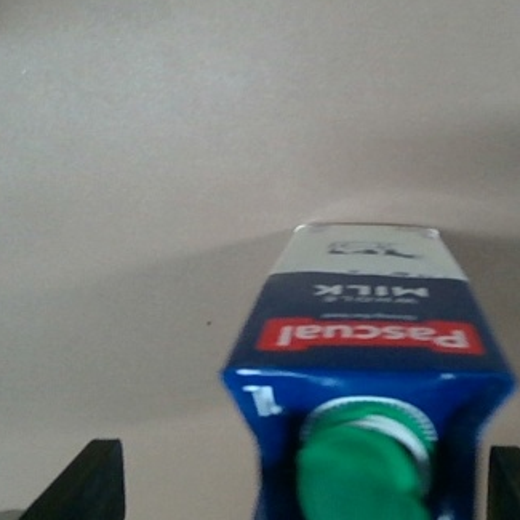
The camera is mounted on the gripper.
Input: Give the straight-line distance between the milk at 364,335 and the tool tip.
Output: Close to 4.1 centimeters.
